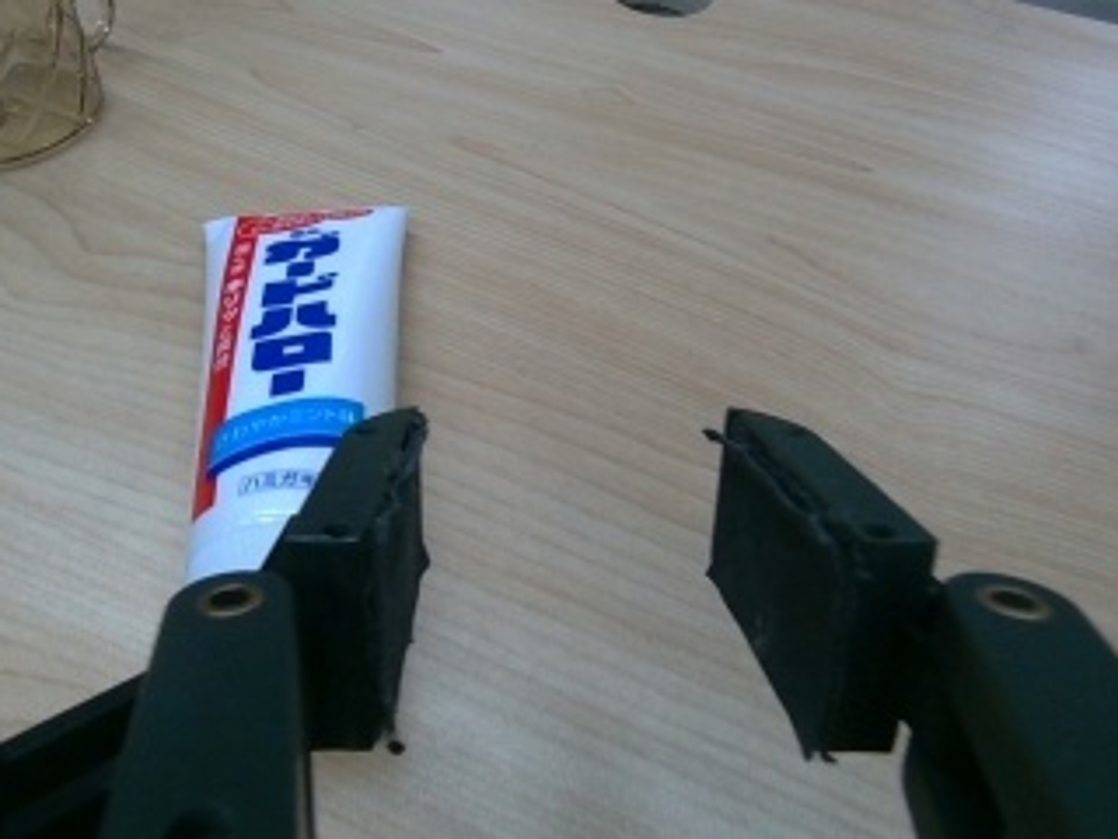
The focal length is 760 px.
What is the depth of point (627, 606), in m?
0.169
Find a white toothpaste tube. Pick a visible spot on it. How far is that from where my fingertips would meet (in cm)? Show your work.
Where the fingertips would meet: at (565, 463), depth ~ 11.2 cm
White toothpaste tube: at (302, 267), depth ~ 19.6 cm
Forward = object depth - fingertip depth = 19.6 - 11.2 = 8.4 cm
Right of the fingertips ~ -6.1 cm
Down from the fingertips ~ -4.6 cm
Distance = sqrt(forward**2 + right**2 + down**2) = sqrt(8.4**2 + (-6.1)**2 + (-4.6)**2) = 11.4 cm
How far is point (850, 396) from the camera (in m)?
0.209
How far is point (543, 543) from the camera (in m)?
0.178
